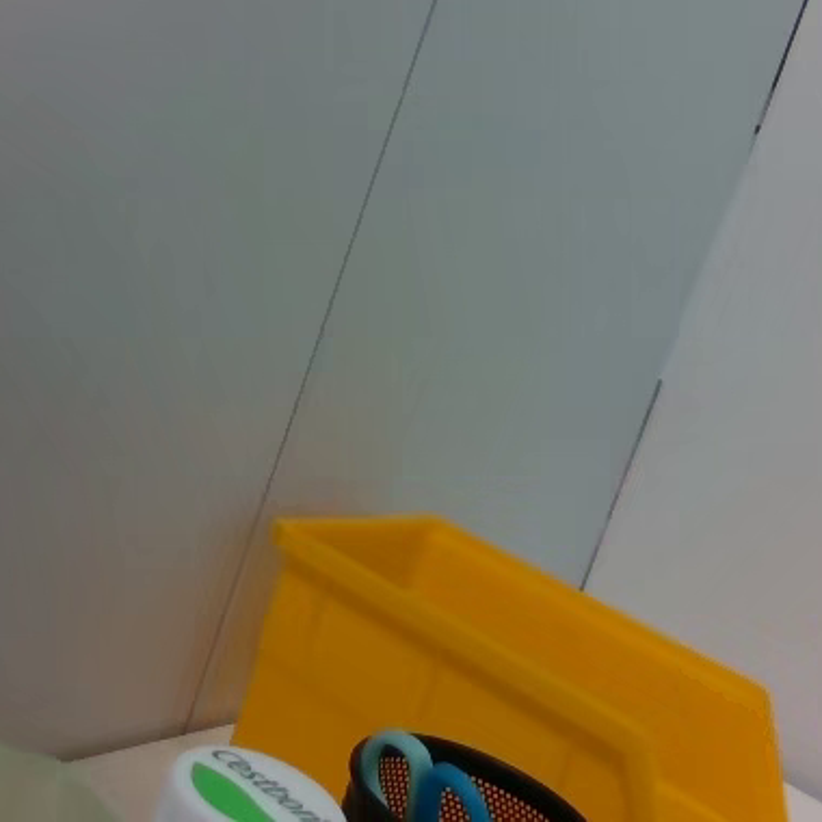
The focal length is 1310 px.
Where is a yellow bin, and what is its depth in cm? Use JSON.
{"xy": [502, 652], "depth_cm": 51.9}
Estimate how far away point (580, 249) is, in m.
0.78
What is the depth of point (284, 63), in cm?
53.6
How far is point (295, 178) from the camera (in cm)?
56.4
